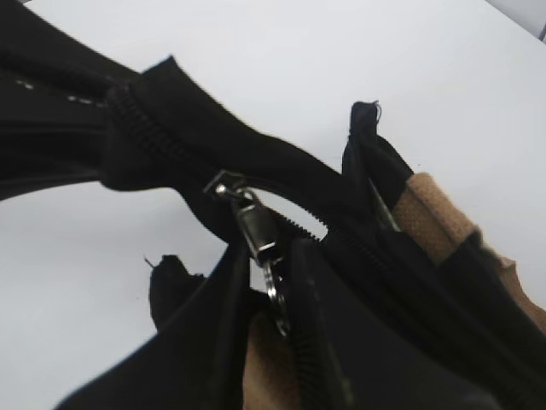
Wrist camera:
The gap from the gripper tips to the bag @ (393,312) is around 0.038 m.
